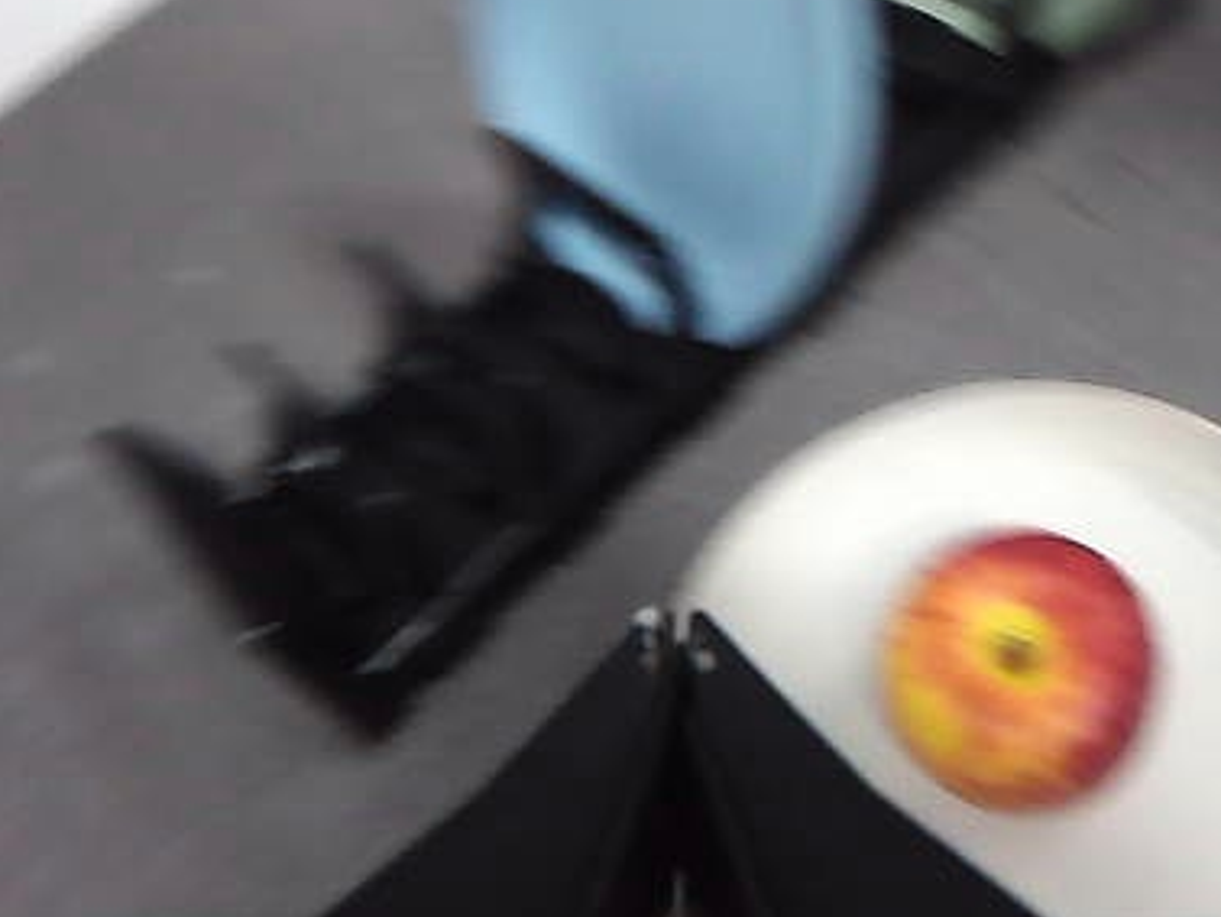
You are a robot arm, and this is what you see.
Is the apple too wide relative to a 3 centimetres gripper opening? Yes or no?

yes

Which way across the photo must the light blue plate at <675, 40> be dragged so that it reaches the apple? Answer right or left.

right

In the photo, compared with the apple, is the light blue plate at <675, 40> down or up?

up

